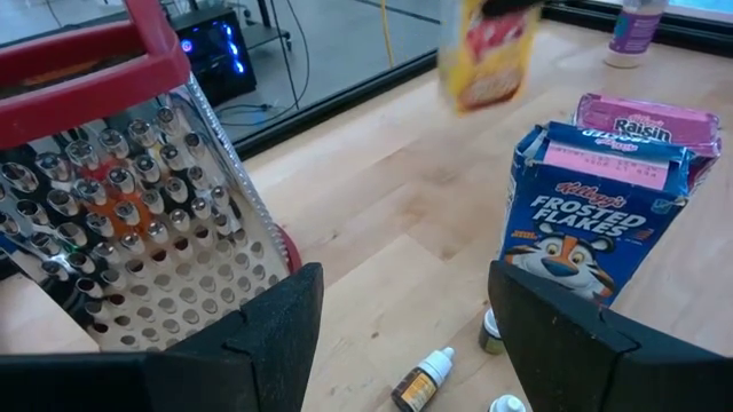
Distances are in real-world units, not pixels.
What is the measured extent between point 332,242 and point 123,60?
196 mm

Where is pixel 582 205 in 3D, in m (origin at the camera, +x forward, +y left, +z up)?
(0.195, -0.112, 0.002)

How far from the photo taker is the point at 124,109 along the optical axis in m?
0.156

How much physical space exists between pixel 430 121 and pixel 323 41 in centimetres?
289.1

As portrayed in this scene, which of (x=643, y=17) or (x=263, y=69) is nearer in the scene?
(x=643, y=17)

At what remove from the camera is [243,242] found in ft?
0.795

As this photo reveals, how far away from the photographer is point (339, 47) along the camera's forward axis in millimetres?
2911

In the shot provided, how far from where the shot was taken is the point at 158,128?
0.568 ft

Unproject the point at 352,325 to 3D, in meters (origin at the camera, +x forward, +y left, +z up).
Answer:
(0.267, 0.013, -0.083)

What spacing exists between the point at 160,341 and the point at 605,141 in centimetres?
28.8

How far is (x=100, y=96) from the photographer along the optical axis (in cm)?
14.9

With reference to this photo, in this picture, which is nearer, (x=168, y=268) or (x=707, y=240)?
(x=168, y=268)

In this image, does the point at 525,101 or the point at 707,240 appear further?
the point at 525,101

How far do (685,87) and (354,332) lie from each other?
50.2cm

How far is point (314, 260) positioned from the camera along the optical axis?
1.028 feet

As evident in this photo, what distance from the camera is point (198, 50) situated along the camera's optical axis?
7.573ft

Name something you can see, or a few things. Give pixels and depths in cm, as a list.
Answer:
- blue carton (591, 247): 21.0 cm

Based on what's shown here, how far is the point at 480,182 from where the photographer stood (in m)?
0.363
